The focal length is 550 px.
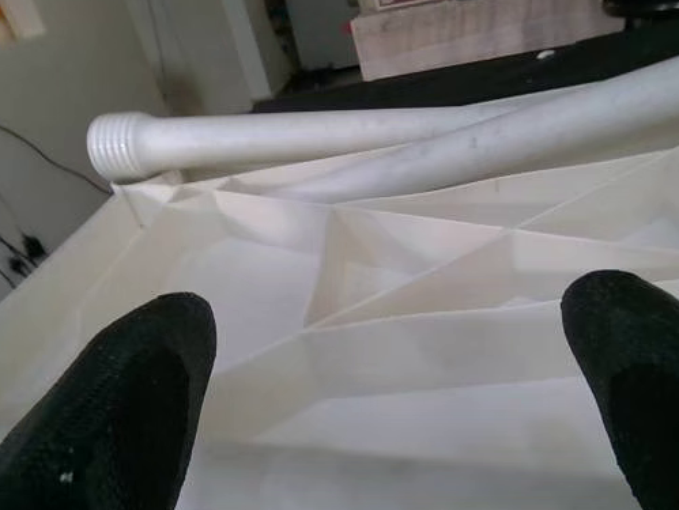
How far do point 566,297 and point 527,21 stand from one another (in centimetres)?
106.1

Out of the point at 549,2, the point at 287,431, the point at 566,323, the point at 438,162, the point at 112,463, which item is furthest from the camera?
the point at 549,2

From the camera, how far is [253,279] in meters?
0.256

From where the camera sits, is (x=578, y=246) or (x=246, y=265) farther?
(x=246, y=265)

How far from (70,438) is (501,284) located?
6.27 inches

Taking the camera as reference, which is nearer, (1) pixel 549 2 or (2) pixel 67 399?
(2) pixel 67 399

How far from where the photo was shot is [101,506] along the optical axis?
0.207 feet

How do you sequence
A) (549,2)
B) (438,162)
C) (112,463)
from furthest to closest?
(549,2) → (438,162) → (112,463)

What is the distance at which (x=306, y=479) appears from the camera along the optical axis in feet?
0.441

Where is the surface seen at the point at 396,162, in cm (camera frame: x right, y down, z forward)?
(2.8, -4.5, 27.2)

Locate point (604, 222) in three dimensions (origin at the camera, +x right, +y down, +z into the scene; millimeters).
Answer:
(105, -13, 216)

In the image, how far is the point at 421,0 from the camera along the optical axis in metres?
1.057

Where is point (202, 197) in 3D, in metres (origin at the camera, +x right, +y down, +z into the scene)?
(-0.075, -0.031, 0.305)

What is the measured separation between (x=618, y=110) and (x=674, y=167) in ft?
0.114

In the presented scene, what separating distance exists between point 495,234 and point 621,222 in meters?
0.057

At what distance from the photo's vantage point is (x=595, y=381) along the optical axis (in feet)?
0.301

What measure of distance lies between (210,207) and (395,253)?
0.393ft

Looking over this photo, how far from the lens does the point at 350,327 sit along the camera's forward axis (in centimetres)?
17.7

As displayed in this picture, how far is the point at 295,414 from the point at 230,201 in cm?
15.4

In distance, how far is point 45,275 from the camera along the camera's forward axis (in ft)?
0.880

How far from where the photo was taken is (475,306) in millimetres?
194

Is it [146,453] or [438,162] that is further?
[438,162]

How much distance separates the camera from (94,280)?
0.274 m
